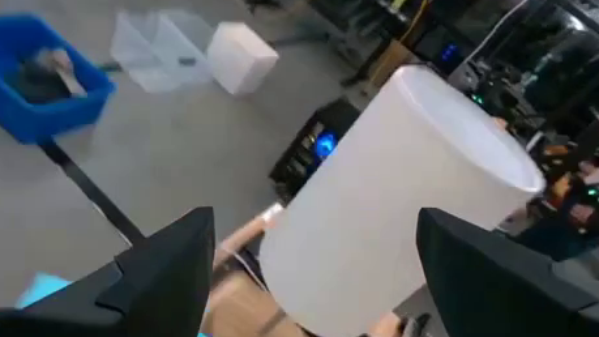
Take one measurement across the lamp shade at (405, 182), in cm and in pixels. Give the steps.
Physical span ≈ 28.0 cm
Edges: (273, 293), (487, 115)
Apparent span = sqrt((487 - 273)^2 + (293 - 115)^2) = 278 px
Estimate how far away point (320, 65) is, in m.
3.919
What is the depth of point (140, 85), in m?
2.277
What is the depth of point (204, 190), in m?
1.952
